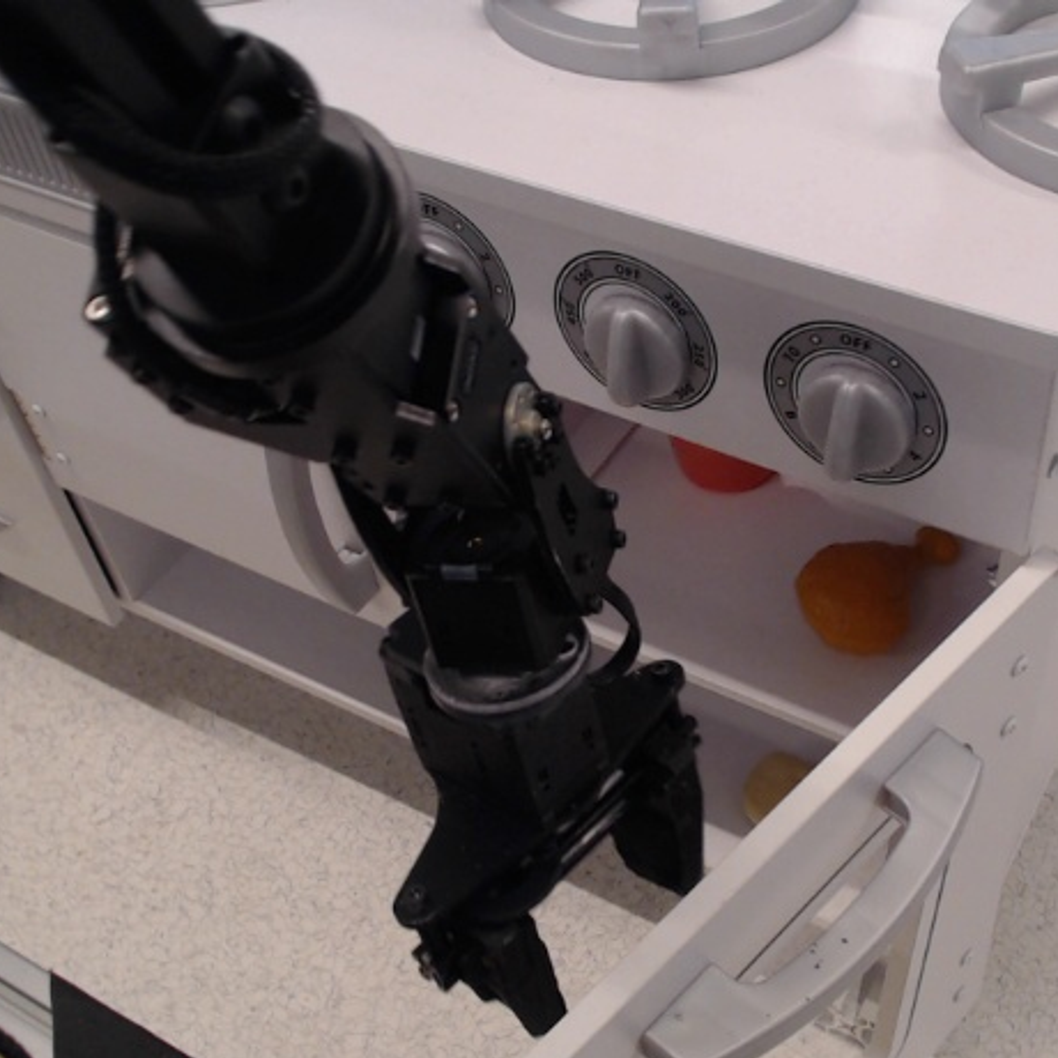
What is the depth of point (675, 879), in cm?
40.8
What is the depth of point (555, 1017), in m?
0.373
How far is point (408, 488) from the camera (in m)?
0.293
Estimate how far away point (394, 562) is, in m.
0.318
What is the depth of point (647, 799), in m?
0.391
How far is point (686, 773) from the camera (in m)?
0.387
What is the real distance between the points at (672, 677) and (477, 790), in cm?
6.3
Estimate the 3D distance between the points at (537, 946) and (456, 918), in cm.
2.4
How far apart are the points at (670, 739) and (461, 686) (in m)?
0.080
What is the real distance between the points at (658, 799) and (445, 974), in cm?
7.6
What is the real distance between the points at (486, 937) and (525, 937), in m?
0.011
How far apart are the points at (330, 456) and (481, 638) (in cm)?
6.1
